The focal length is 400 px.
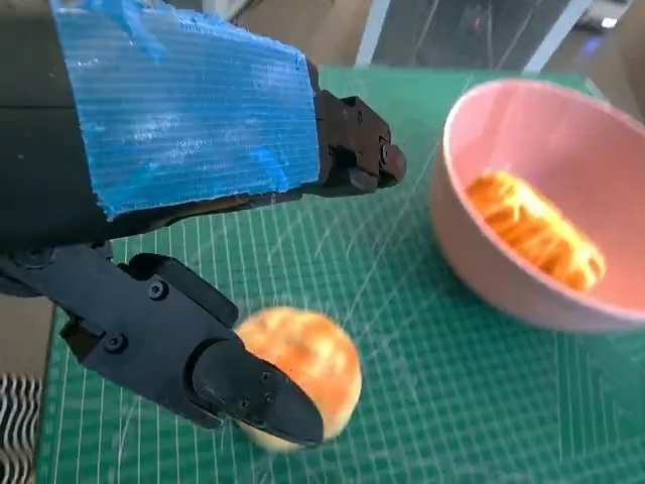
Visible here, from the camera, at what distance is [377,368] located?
0.255 meters

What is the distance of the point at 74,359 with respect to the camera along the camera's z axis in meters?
0.225

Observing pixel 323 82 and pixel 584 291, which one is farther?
pixel 323 82

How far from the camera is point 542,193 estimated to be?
340mm

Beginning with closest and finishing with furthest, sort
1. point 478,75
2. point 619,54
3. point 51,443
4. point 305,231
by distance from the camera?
point 51,443
point 305,231
point 478,75
point 619,54

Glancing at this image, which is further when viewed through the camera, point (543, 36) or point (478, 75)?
point (543, 36)

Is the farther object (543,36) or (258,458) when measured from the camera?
(543,36)

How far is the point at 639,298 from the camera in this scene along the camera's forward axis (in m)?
0.256

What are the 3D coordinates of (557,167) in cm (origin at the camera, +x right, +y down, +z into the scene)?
(19.9, -6.5, 33.0)

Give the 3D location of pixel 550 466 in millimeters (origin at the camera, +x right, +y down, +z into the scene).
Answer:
(142, 137, 241)

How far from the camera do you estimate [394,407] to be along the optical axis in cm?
24.3

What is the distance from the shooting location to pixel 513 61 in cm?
109.8

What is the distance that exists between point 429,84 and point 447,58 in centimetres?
91.1

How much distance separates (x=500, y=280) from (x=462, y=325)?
6.9cm

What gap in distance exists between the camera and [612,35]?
2.231 m

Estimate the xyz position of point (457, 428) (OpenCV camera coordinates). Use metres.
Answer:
(0.084, 0.114, 0.244)

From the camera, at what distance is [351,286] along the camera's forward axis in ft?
0.927

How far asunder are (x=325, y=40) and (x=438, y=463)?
5.080 ft

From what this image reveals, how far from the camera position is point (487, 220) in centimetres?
26.5

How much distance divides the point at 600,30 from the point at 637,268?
2690 mm

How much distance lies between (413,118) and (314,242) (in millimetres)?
188

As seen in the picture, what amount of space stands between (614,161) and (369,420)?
27.6 centimetres

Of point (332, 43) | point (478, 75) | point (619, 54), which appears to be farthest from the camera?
point (619, 54)
